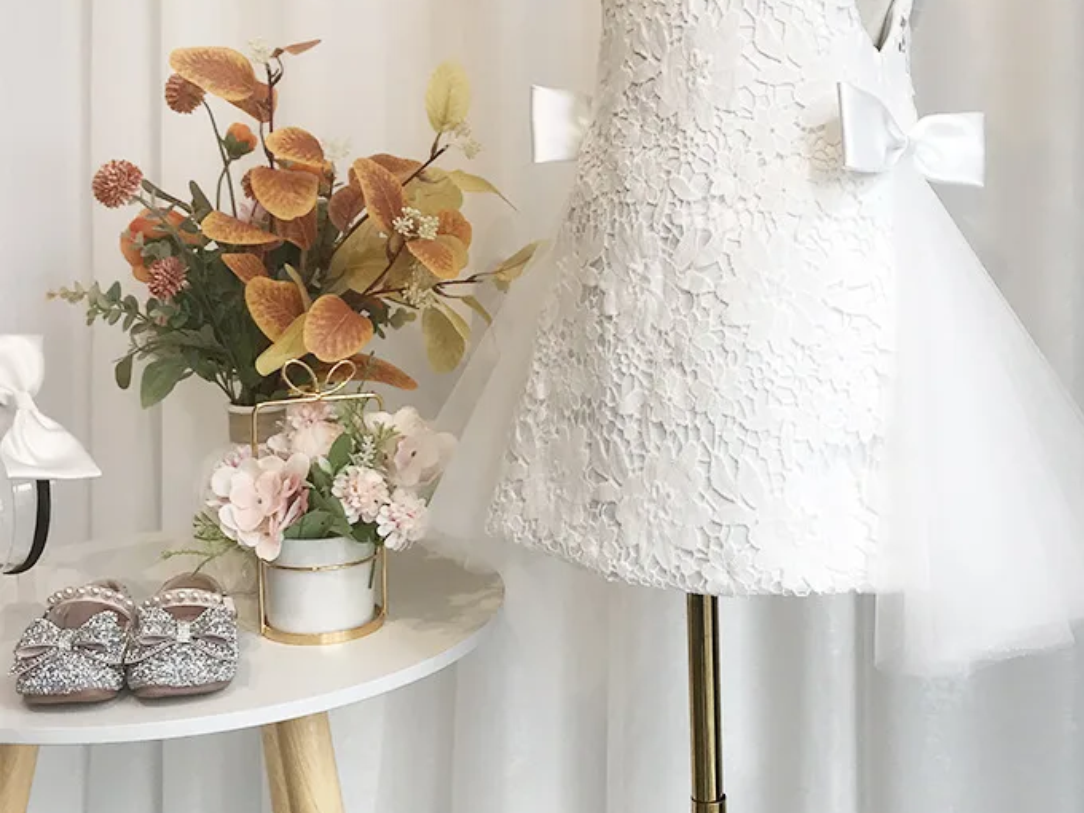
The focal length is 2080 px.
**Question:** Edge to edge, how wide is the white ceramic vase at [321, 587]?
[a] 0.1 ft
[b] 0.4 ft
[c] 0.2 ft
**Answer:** c

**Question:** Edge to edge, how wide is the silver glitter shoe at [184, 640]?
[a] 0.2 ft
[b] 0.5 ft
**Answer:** a

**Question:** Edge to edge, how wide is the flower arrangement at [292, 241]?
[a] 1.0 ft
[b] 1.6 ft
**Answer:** a

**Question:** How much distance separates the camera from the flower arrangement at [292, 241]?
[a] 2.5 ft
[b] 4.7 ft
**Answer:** b

